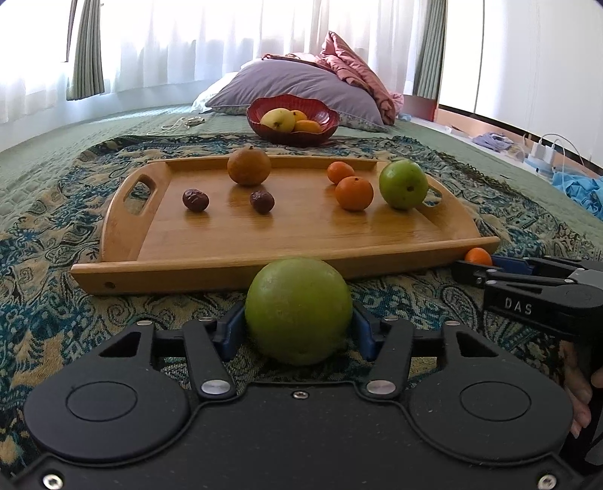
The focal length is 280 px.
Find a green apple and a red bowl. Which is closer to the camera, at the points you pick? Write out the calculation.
Green apple: at (299, 311), depth ≈ 11.5 cm
Red bowl: at (302, 134), depth ≈ 55.3 cm
Depths: 11.5 < 55.3
Answer: green apple
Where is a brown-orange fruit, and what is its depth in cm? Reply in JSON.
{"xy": [249, 166], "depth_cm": 30.9}
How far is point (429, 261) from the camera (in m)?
0.215
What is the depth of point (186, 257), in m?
0.207
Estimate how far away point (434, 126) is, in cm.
137.3
